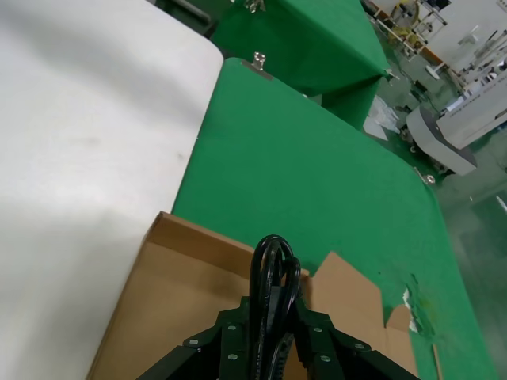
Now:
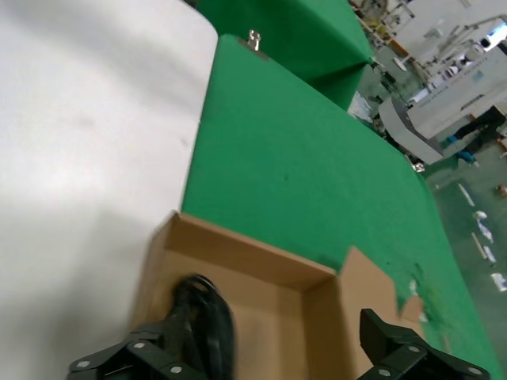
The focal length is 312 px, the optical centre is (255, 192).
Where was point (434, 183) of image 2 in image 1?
[468, 195]
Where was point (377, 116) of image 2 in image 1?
[405, 127]
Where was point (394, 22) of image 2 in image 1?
[426, 30]
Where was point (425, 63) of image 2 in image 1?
[461, 71]
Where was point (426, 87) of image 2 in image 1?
[462, 95]
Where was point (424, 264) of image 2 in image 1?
[421, 275]
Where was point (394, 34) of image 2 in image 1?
[426, 42]
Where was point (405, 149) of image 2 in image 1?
[434, 160]
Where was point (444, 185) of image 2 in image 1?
[479, 198]
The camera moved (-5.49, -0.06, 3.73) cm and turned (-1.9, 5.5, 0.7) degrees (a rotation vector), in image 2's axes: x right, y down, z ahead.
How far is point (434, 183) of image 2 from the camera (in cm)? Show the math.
Match in image 1: (468, 195)
Lens distortion: small
Corrected for the turn = (468, 195) rotated by (1.9, -5.5, -0.7) degrees = (427, 182)
Shift in x = 427 - 434 = -7 px, too small to triangulate
Depth by eye: about 338.2 cm
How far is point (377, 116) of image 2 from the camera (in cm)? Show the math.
Match in image 1: (405, 127)
Lens distortion: small
Corrected for the turn = (405, 127) rotated by (1.9, -5.5, -0.7) degrees = (370, 117)
Shift in x = 370 - 377 = -7 px, too small to triangulate
Depth by eye: about 313.0 cm
